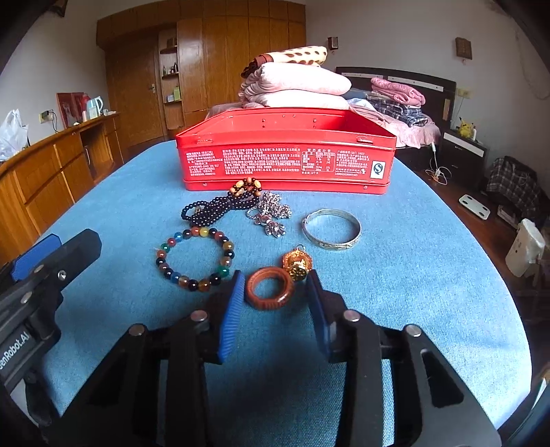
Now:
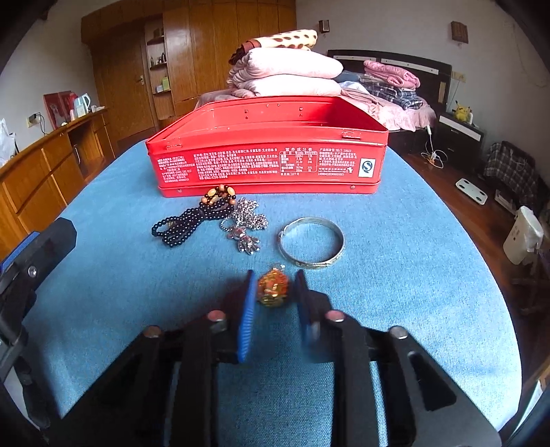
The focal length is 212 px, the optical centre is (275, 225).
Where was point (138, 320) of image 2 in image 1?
[163, 294]
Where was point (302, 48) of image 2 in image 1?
[312, 64]
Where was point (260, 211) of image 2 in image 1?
[284, 203]
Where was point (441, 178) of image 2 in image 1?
[445, 194]
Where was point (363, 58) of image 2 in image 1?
[370, 75]
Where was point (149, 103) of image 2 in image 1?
[159, 112]
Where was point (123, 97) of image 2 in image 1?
[134, 104]
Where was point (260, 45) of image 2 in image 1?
[272, 60]
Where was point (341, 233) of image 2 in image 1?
[358, 223]
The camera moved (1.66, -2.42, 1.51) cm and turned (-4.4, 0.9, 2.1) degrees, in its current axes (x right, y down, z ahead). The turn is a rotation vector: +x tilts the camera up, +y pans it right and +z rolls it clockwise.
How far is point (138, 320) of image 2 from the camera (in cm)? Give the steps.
Match in image 1: (163, 294)
Lens distortion: too large to triangulate
Depth ≈ 10.8 cm
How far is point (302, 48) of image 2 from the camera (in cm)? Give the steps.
Match in image 1: (312, 64)
Lens distortion: too large to triangulate
Depth ≈ 94.4 cm
